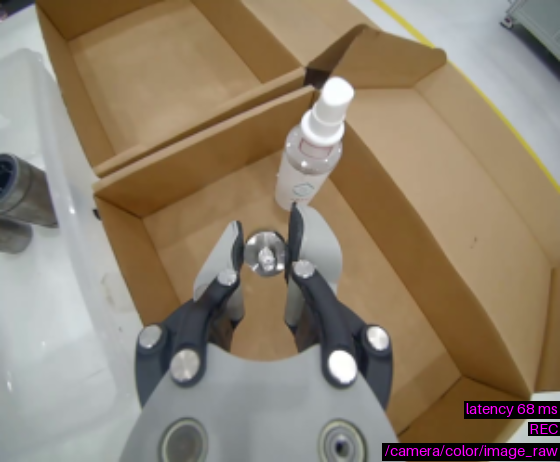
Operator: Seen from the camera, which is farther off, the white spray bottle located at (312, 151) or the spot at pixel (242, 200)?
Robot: The spot at pixel (242, 200)
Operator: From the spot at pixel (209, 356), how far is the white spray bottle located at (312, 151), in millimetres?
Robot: Approx. 116 mm
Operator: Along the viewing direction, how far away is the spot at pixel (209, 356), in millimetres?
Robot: Approx. 60 mm
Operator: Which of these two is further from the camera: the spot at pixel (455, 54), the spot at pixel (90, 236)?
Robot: The spot at pixel (455, 54)
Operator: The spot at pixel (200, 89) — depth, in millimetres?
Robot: Approx. 267 mm
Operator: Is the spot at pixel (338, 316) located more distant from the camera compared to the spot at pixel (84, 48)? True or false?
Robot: False
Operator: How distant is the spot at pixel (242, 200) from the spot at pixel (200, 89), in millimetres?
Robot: Approx. 164 mm
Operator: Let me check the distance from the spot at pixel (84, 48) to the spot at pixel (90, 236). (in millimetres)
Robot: Approx. 342 mm
